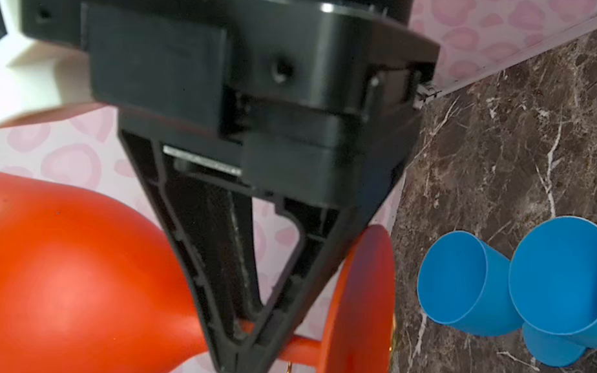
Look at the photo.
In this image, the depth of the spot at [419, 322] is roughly 63.8 centimetres.
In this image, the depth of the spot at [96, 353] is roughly 13.6 centimetres.
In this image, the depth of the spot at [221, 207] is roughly 12.8 centimetres.
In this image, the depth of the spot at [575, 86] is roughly 55.8 centimetres.
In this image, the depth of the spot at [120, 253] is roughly 14.2 centimetres.
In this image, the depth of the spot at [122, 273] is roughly 13.9 centimetres.
